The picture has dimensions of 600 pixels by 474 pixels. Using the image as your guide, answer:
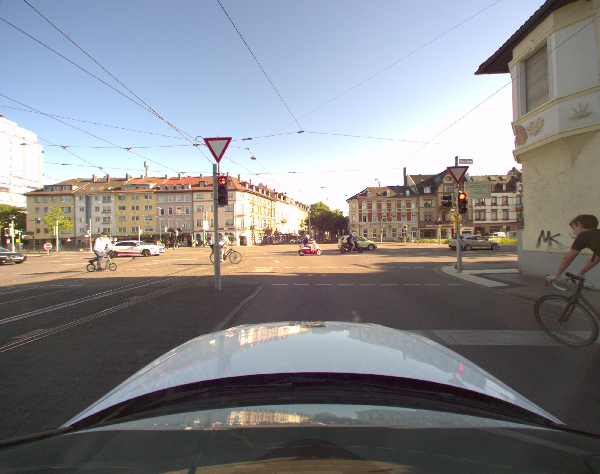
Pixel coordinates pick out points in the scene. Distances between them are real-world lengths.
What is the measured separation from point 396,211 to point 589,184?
54.1 metres

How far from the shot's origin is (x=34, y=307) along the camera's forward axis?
16.0 ft

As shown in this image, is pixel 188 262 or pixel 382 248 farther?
pixel 382 248

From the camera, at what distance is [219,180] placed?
630 centimetres

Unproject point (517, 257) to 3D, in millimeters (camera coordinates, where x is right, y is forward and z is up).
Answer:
(7342, 7720, -740)

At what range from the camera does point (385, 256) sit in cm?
1584

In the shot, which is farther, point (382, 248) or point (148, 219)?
point (148, 219)

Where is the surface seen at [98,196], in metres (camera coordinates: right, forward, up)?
(-53.63, 58.63, 10.05)

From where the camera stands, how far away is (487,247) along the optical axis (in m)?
20.1

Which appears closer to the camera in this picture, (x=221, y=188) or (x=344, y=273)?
(x=221, y=188)

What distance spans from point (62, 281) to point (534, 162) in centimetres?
1631

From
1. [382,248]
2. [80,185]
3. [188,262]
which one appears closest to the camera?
[188,262]

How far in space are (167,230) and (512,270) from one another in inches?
2582

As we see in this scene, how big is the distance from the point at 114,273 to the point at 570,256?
1370 cm

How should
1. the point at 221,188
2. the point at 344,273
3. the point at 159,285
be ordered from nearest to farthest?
the point at 221,188 → the point at 159,285 → the point at 344,273

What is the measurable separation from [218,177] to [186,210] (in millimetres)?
60217

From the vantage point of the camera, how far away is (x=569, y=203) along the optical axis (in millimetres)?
6241

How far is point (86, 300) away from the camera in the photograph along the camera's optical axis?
5337mm

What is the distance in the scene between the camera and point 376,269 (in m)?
9.92

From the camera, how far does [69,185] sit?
5947 centimetres

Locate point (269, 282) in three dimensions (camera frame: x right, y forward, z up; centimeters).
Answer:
(-115, 737, -152)

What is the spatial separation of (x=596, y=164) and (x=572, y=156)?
22.7 inches

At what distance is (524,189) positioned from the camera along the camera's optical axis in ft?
24.5
